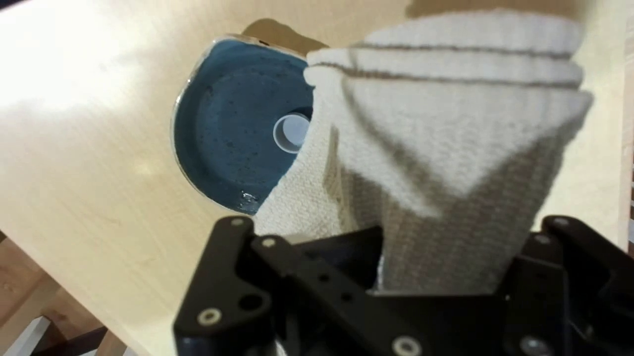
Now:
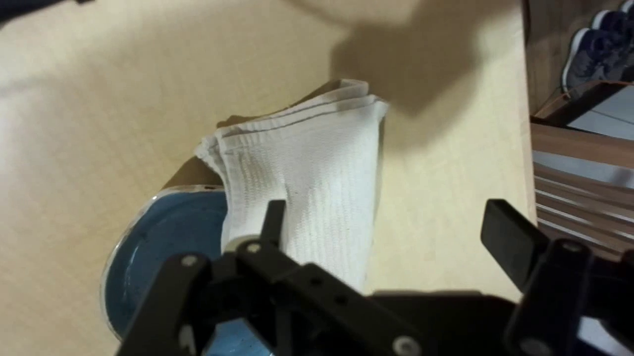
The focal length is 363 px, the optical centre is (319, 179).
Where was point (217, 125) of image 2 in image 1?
out of view
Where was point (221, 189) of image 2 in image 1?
[274, 47]
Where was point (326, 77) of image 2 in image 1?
out of view
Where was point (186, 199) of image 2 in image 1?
[243, 52]
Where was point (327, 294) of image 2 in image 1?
on the gripper
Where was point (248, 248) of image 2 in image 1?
on the gripper
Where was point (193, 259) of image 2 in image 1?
on the gripper
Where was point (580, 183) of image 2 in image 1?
out of view
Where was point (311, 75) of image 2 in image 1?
out of view
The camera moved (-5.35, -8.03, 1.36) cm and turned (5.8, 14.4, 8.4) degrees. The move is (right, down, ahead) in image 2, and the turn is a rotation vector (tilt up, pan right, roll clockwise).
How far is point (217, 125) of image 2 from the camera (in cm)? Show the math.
Match in image 1: out of view, so can't triangulate
Depth by eye ≈ 31.4 cm
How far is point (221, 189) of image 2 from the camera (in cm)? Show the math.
Match in image 1: (274, 47)
Lens distortion: small
With the camera's turn undone = (274, 47) rotated by (-5.8, -14.4, -8.4) degrees = (162, 95)
Disparity in y = 95 − 189 = -94 px
Pixels from centre = 95 − 179 = -84 px
Depth = (focal length × move down − pixels from centre × move ahead) ÷ disparity = (363 × (-8.03) − (-84) × 1.36) ÷ (-94) = (-2914.89 − (-114.24)) ÷ (-94) = -2800.65 ÷ (-94) = 29.8 cm
